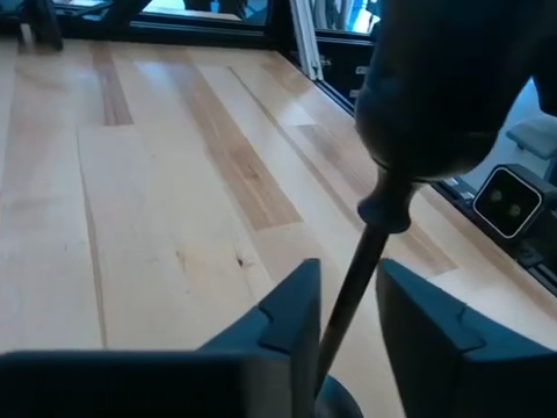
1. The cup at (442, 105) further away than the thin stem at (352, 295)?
No.
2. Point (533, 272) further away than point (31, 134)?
No.
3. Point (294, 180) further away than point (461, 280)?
Yes.
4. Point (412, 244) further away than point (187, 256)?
Yes.
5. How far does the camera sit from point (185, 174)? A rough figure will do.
That's 12 inches.
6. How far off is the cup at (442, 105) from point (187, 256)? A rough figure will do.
Straight line: 8 inches.
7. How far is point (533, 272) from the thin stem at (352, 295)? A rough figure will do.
~10 inches
